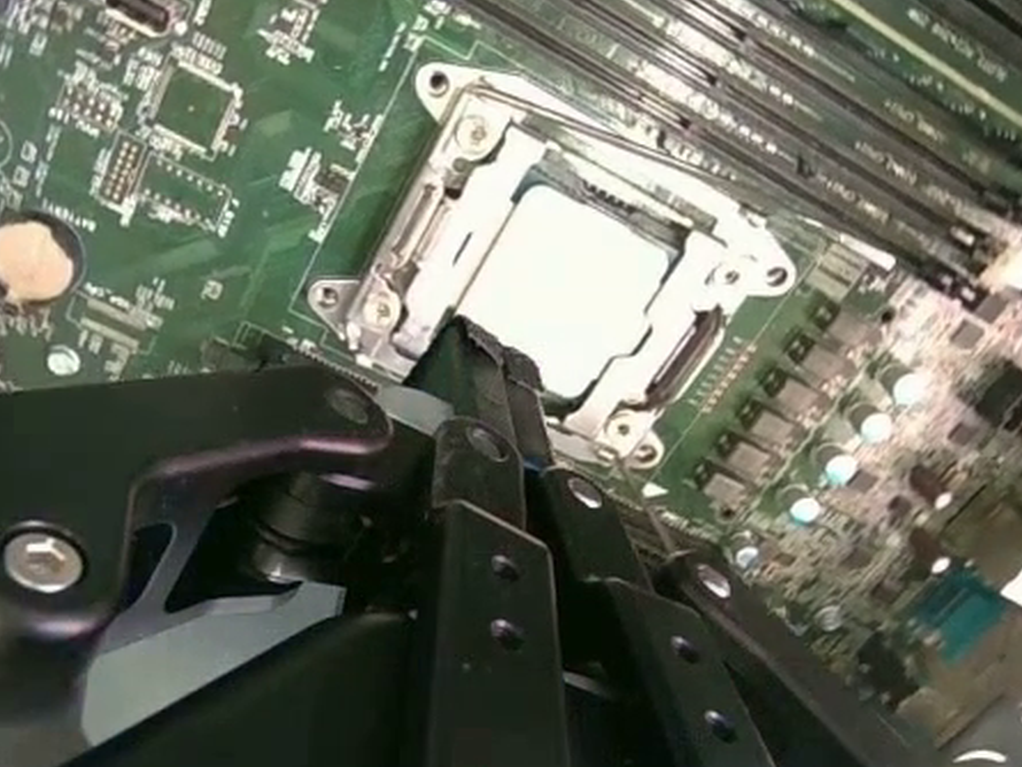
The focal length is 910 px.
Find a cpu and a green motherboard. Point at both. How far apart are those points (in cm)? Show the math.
Cpu: at (575, 276), depth: about 21.4 cm
Green motherboard: at (177, 102), depth: about 20.3 cm
Offset in the image plane: about 9.8 cm
Depth offset = 21.4 - 20.3 = 1.1 cm
Distance = sqrt(offset in the image plane^2 + depth offset^2) = sqrt(9.8^2 + 1.1^2) = 9.9 cm
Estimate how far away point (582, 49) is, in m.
0.196
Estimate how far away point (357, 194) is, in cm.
21.3
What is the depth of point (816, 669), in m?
0.112
